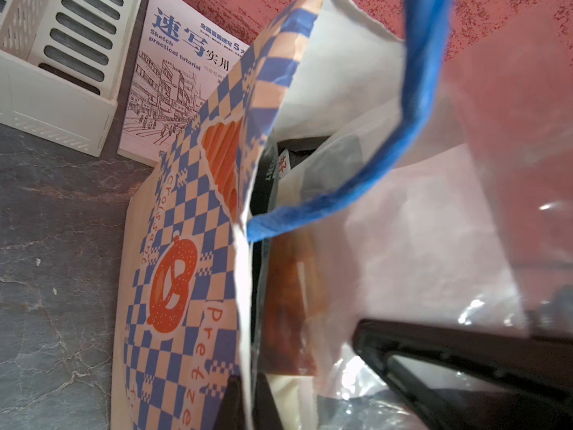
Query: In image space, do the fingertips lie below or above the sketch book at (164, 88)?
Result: Below.
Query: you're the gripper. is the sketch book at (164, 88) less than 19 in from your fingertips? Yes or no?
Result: Yes.
